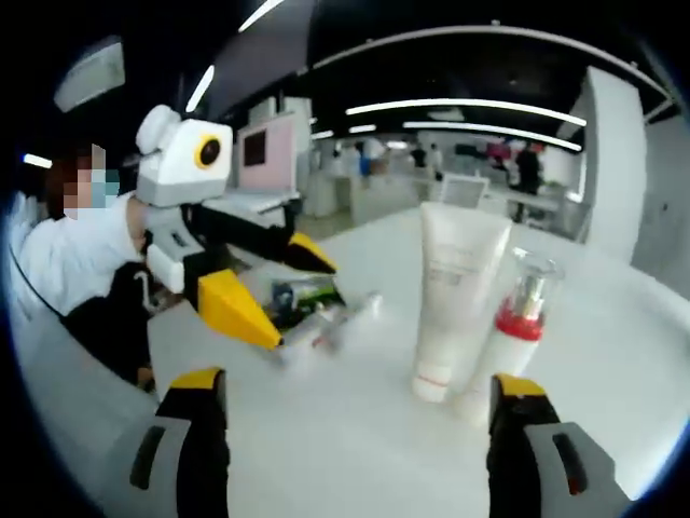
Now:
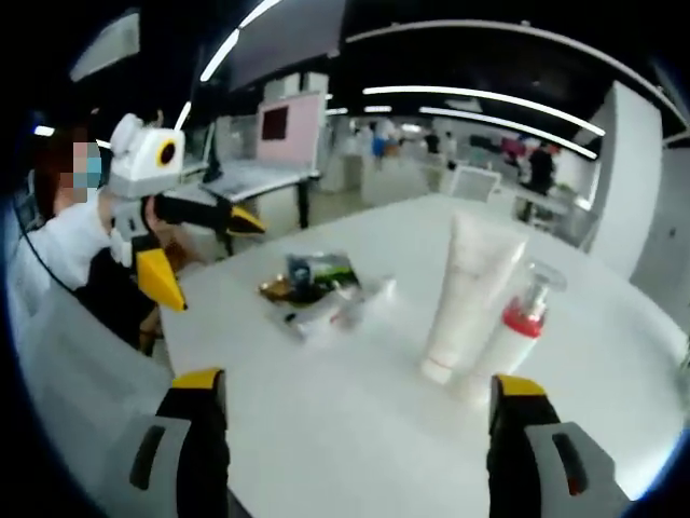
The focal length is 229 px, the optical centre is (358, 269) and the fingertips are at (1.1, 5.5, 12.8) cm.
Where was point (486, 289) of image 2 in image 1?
[472, 290]
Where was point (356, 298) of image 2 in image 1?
[338, 318]
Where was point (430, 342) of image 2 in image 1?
[418, 357]
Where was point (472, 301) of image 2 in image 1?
[458, 306]
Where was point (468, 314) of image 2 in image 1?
[455, 321]
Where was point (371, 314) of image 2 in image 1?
[356, 333]
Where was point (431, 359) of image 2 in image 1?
[422, 377]
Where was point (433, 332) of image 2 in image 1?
[420, 346]
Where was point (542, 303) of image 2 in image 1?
[539, 299]
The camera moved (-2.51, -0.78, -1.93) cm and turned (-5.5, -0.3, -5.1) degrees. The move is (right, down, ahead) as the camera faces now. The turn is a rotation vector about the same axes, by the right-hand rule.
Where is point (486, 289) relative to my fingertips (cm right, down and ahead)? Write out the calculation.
Match in image 1: (472, 290)
Lens distortion: too large to triangulate
Depth by eye ≈ 16.0 cm
Right of the camera ≈ 10.1 cm
Down from the camera ≈ 1.6 cm
Offset = (right, down, depth) - fingertips = (10.1, 1.6, 16.0) - (1.1, 5.5, 12.8) = (9.0, -3.9, 3.2) cm
Is that point where the fingertips would close? no
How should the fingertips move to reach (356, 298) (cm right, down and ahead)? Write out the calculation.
Match in image 1: (338, 318)
Lens distortion: small
Corrected for the turn = (338, 318) rotated by (5.5, 0.3, 5.1) degrees = (336, 294)
Shift in x = 336 - 356 = -20 px
Pixels from centre = 336 - 358 = -22 px
Depth = (focal length * move right - pixels from centre * move ahead) / shift = (229 * (-2.51) - (-22) * (-1.93)) / (-20) = (-574.79 - 42.46) / (-20) = -617.25 / (-20) = 30.9 cm
Right of the camera = (x - centre x) * depth / focal length = (356 - 358) * 30.9 / 229 = -0.3 cm
Down from the camera = (y - centre y) * depth / focal length = (298 - 269) * 30.9 / 229 = 3.9 cm
Offset = (right, down, depth) - fingertips = (-0.3, 3.9, 30.9) - (1.1, 5.5, 12.8) = (-1.4, -1.6, 18.1) cm
Is that point where the fingertips would close? no
